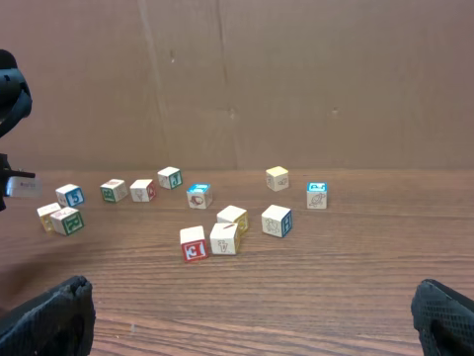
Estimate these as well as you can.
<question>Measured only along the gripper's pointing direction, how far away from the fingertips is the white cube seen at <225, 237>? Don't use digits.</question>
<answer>Twenty-six centimetres.</answer>
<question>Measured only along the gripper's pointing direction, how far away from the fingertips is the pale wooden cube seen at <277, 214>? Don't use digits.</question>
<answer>Thirty centimetres.</answer>
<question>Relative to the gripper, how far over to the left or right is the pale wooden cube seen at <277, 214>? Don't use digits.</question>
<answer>Two centimetres to the right.</answer>
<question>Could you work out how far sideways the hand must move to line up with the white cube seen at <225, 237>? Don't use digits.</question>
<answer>Five centimetres to the left.</answer>
